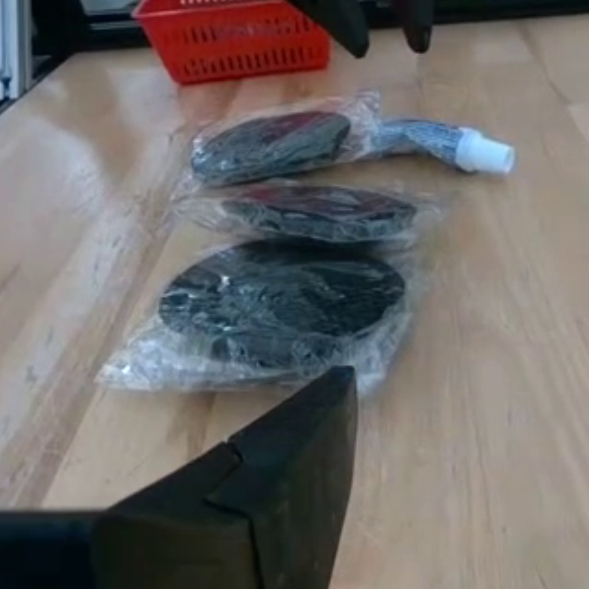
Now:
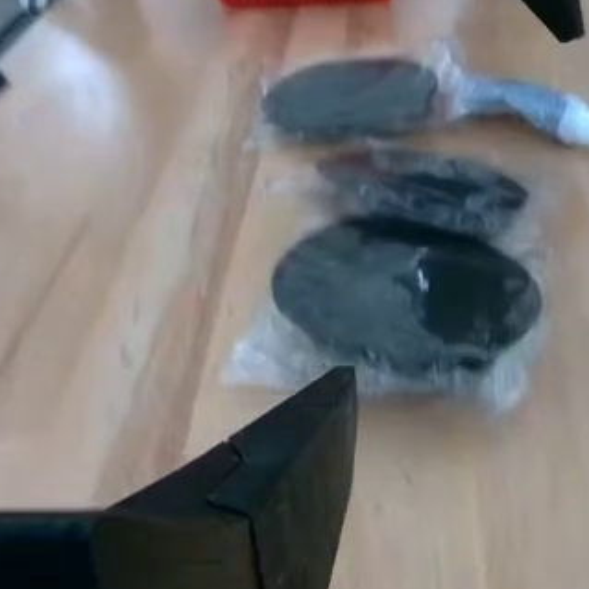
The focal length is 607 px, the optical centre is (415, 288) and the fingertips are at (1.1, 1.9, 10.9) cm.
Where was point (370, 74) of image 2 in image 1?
[290, 124]
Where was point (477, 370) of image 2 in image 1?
[335, 360]
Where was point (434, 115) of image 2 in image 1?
[344, 154]
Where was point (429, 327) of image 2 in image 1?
[295, 325]
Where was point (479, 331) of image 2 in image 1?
[340, 326]
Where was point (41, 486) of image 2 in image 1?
out of view
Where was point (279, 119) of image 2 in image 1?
[204, 167]
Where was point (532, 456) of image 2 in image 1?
[393, 433]
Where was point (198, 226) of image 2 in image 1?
[119, 263]
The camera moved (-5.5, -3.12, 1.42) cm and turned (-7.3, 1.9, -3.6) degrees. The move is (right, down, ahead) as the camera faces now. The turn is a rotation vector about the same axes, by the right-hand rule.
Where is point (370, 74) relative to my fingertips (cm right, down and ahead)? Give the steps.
Same point in image 1: (290, 124)
Lens distortion: small
Without the rotation = (290, 124) rotated by (7.3, -1.9, 3.6) degrees = (276, 27)
Shift in x = 276 − 370 = -94 px
Pixels from centre = 276 − 415 = -139 px
Depth = (focal length × move right − pixels from centre × move ahead) ÷ shift = (607 × (-5.5) − (-139) × 1.42) ÷ (-94) = (-3338.5 − (-197.38)) ÷ (-94) = -3141.12 ÷ (-94) = 33.4 cm
Right of the camera = (x − centre x) × depth ÷ focal length = (370 − 415) × 33.4 ÷ 607 = -2.5 cm
Down from the camera = (y − centre y) × depth ÷ focal length = (74 − 288) × 33.4 ÷ 607 = -11.8 cm
From the fingertips = (right, down, depth) − fingertips = (-2.5, -11.8, 33.4) − (1.1, 1.9, 10.9) = (-3.6, -13.7, 22.5) cm
Would the fingertips close on that exact spot? no
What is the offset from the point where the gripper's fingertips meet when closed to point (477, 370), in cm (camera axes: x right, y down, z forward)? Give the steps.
Same point in image 1: (335, 360)
Lens distortion: small
Without the rotation = (335, 360) rotated by (7.3, -1.9, 3.6) degrees = (313, 277)
Shift in x = 313 − 477 = -164 px
Pixels from centre = 313 − 415 = -102 px
Depth = (focal length × move right − pixels from centre × move ahead) ÷ shift = (607 × (-5.5) − (-102) × 1.42) ÷ (-164) = (-3338.5 − (-144.84)) ÷ (-164) = -3193.66 ÷ (-164) = 19.5 cm
Right of the camera = (x − centre x) × depth ÷ focal length = (477 − 415) × 19.5 ÷ 607 = 2.0 cm
Down from the camera = (y − centre y) × depth ÷ focal length = (370 − 288) × 19.5 ÷ 607 = 2.6 cm
From the fingertips = (right, down, depth) − fingertips = (2.0, 2.6, 19.5) − (1.1, 1.9, 10.9) = (0.9, 0.7, 8.6) cm
Would the fingertips close on that exact spot? no
